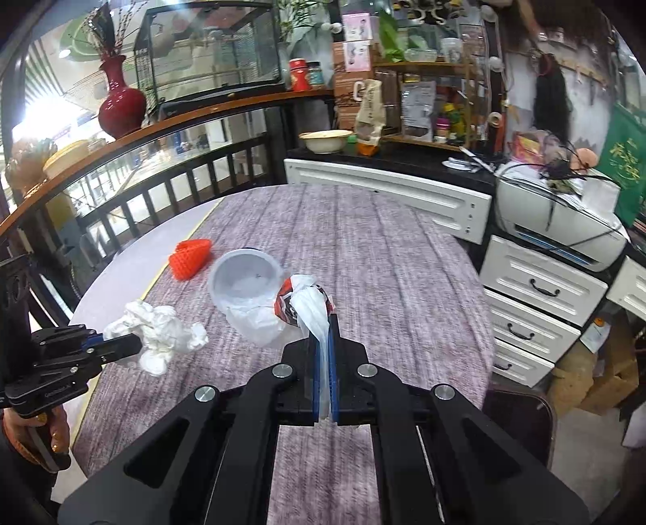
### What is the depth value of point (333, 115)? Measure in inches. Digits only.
42.7

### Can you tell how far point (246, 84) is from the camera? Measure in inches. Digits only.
31.7

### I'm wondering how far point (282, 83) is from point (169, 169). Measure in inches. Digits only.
29.8

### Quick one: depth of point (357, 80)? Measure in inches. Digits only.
32.4

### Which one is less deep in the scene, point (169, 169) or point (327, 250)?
point (327, 250)

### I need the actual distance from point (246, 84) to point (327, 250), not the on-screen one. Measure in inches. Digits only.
34.9

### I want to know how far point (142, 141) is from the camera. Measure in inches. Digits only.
21.8

